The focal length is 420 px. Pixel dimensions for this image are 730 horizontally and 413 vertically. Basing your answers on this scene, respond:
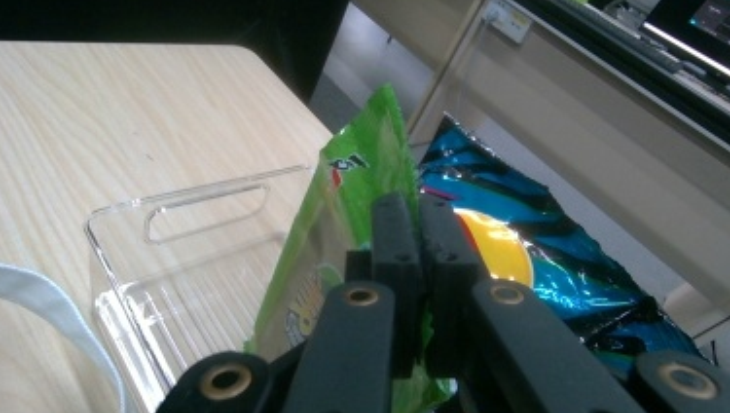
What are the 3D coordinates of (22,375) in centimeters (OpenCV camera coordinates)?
(-18.2, 9.0, 22.7)

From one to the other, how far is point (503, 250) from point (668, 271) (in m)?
2.195

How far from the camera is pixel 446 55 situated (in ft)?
4.912

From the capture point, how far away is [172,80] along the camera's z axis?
1.462 feet

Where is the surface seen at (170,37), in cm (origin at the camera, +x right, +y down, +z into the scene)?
(-56.9, -49.3, 122.6)

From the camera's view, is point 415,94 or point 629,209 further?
point 415,94

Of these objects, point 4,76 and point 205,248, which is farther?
point 4,76

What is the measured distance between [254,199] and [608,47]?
2.530 feet

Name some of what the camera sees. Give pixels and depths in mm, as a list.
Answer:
- green packet (343,219): 144 mm

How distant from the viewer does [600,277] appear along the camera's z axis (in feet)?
0.502

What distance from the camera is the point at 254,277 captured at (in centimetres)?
32.3

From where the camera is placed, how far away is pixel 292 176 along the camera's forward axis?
0.308 m

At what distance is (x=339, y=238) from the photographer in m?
0.145

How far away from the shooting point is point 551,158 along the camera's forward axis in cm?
139.3

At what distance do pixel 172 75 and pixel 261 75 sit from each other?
10.9 centimetres

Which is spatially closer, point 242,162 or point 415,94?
point 242,162

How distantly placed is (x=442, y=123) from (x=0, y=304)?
0.273 metres

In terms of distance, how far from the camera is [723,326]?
1.212 metres
